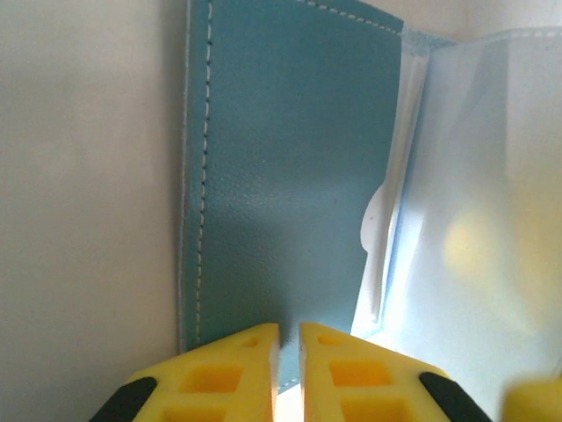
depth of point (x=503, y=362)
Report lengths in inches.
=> around 4.0 in
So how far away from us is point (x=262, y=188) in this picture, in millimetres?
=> around 72 mm
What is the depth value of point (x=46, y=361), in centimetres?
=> around 6.1 cm
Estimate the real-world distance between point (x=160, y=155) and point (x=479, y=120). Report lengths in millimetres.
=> around 81 mm
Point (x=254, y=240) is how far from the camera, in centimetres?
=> around 7.5 cm
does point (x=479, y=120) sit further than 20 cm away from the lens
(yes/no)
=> no
